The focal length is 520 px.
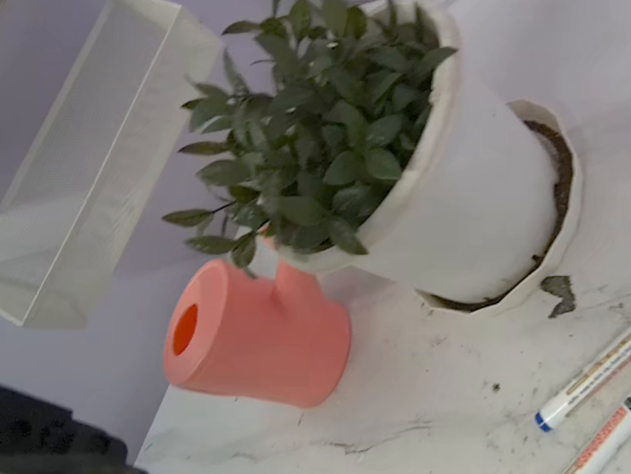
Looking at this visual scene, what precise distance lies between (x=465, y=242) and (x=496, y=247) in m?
0.027

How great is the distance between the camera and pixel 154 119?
602 mm

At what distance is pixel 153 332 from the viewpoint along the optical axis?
2.612 ft

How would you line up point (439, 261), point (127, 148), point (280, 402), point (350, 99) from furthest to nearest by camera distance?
point (127, 148) > point (280, 402) > point (439, 261) > point (350, 99)

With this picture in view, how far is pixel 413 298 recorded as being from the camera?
42.9 centimetres

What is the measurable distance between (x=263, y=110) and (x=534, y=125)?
8.01 inches

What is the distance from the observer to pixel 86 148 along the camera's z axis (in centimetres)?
68.9

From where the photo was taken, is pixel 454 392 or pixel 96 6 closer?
pixel 454 392

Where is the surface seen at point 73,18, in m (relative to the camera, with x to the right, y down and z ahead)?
(-0.254, -0.230, 0.687)

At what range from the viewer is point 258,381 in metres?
0.450

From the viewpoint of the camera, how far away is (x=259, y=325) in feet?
1.418

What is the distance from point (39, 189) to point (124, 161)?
0.483ft

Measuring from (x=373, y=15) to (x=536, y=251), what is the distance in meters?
0.172

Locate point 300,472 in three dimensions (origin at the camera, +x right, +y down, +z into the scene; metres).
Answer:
(-0.008, 0.189, 0.476)

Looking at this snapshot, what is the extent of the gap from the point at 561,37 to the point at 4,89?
0.587 m

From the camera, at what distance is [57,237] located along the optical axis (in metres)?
0.691

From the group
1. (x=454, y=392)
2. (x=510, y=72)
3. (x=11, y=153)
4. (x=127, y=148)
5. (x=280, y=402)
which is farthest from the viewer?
(x=11, y=153)

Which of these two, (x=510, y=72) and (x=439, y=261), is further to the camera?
(x=510, y=72)

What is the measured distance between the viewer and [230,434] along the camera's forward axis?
0.597 m

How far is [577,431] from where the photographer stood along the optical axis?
0.274 meters

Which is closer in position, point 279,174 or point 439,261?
point 279,174

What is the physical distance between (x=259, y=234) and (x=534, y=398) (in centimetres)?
19.1

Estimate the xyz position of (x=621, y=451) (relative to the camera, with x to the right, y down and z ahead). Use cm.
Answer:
(16.2, 11.0, 24.9)
